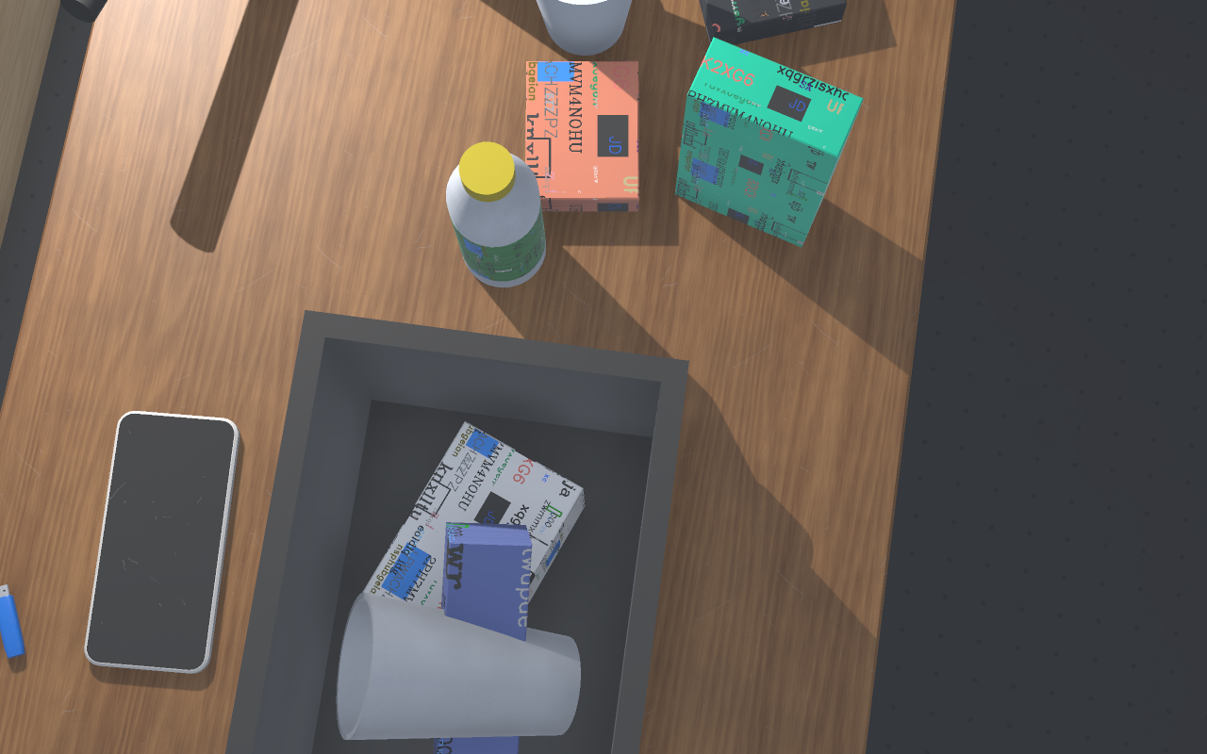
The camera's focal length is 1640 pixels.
Prompt: Identify whichever of the surface at (1016, 80) and the cup @ (449, 677) lies farther from the camera. Answer in a sentence.
Response: Checking the surface at (1016, 80) against the cup @ (449, 677), the farther from the camera turns out to be the surface at (1016, 80).

Prompt: From the camera, how far is the bottle @ (497, 215)? Answer in a sentence.
Response: The z-distance from the camera to the bottle @ (497, 215) is 90.5 centimeters.

Prompt: Between the bottle @ (497, 215) and the box @ (761, 140), what's the distance? Answer in a sentence.
Response: The distance of the bottle @ (497, 215) from the box @ (761, 140) is about 15.1 centimeters.

Prompt: quick check: the surface at (1121, 348) or the surface at (454, 562) closer to cam? Answer in a sentence.
Response: Of the surface at (1121, 348) and the surface at (454, 562), the lower depth value goes to the surface at (454, 562).

Prompt: Estimate the camera's range to the box @ (761, 140). Answer in a sentence.
Response: Measured from the camera, the box @ (761, 140) is 88.7 centimeters away.

Prompt: how far between the surface at (1121, 348) and the cup @ (449, 677)
Answer in a sentence.
Response: The surface at (1121, 348) and the cup @ (449, 677) sit about 108.7 centimeters from each other.

Prompt: Say the depth of the surface at (344, 666). Answer in a sentence.
Response: The estimated depth of the surface at (344, 666) from the camera is 87.4 centimeters.

Prompt: Estimate the extra distance from the camera to the surface at (942, 150) compared with the surface at (781, 668). Answer in a sentence.
Response: The camera's distance to the surface at (942, 150) is greater than its distance to the surface at (781, 668) by 77.4 centimeters.

